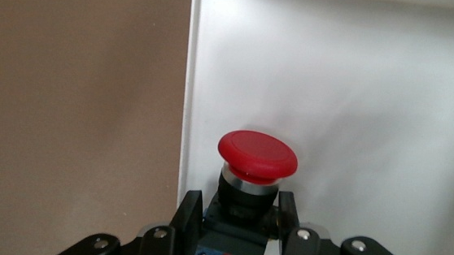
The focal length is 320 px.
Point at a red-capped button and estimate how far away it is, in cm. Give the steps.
Position in the image: (259, 159)
Edge pixels: (218, 145), (294, 170)
Size in pixels = sqrt((294 - 218)^2 + (170 - 145)^2) = 80 px
Physical size: about 3.8 cm
Depth = focal length * physical size / size in pixels = 320 * 3.8 / 80 = 15.2 cm
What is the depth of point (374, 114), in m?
0.174
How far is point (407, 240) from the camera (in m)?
0.190
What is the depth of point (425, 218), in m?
0.186
